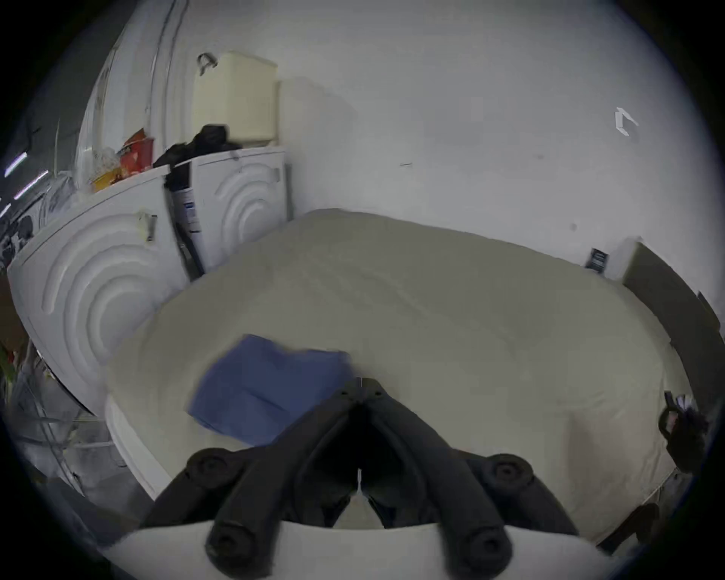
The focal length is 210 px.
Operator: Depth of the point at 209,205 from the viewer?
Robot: 594 millimeters
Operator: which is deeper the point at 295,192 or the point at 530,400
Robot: The point at 295,192
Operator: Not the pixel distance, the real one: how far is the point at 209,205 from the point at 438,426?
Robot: 878 millimeters
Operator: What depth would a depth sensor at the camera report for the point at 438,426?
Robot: 243 millimeters
